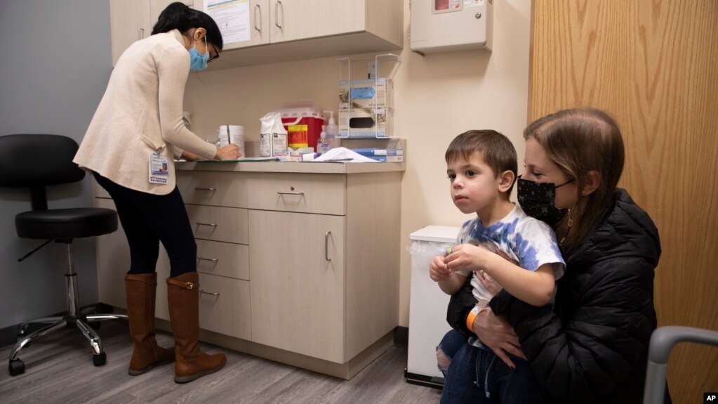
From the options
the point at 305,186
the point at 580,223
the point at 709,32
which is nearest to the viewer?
the point at 580,223

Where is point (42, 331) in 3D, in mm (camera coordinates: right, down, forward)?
(-1437, 590, 2070)

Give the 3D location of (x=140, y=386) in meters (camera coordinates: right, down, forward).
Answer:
(-0.87, 0.73, 1.81)

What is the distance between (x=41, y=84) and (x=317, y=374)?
2047mm

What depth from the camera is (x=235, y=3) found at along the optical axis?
7.00ft

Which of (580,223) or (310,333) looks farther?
(310,333)

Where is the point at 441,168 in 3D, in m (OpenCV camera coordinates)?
(0.37, -0.15, 2.08)

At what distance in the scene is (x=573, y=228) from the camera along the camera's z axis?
902mm

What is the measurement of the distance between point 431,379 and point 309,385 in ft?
1.60

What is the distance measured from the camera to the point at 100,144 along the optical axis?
1.73 meters

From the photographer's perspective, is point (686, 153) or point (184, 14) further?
point (184, 14)

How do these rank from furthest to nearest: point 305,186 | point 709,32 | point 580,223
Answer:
point 305,186, point 709,32, point 580,223

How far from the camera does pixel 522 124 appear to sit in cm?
188

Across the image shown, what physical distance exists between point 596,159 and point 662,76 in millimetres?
747

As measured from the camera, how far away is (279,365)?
2.01 m

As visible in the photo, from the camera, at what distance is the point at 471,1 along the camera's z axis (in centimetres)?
181

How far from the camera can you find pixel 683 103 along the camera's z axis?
134 centimetres

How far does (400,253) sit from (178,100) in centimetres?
119

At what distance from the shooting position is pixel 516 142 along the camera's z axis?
1901 millimetres

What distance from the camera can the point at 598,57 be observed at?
1.42 meters

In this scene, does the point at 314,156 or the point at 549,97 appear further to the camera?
the point at 314,156

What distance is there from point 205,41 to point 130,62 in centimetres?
32

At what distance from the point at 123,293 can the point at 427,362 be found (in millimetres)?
1699
